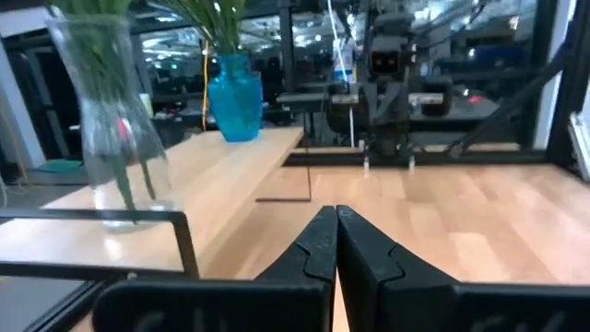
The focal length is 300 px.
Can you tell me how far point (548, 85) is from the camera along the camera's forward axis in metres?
0.646

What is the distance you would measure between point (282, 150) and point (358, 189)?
279mm

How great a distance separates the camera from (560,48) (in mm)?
599

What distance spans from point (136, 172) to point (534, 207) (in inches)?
23.30

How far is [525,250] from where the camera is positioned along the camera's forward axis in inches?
15.53

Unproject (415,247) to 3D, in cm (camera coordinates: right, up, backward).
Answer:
(16.7, -11.2, -42.2)

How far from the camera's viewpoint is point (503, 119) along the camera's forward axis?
654mm

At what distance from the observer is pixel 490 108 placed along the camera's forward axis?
40.61 inches

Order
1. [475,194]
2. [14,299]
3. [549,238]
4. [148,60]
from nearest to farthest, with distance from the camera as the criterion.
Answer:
[14,299] → [549,238] → [475,194] → [148,60]

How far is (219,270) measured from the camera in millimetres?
409

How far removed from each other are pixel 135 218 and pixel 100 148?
65mm

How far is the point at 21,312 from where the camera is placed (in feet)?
1.083

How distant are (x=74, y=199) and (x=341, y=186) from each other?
48.7cm

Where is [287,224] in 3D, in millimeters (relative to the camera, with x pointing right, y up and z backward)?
(-18, -97, -517)

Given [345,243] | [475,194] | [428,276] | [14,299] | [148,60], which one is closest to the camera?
[428,276]

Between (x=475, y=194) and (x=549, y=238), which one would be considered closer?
(x=549, y=238)

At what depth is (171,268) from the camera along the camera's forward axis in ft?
0.567

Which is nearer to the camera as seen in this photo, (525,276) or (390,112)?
(525,276)

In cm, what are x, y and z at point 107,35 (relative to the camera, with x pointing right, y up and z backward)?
(-12.0, 8.4, -18.6)

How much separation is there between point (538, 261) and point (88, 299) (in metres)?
0.556

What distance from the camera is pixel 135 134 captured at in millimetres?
206

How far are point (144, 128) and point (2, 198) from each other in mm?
4054

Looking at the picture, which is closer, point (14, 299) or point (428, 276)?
point (428, 276)
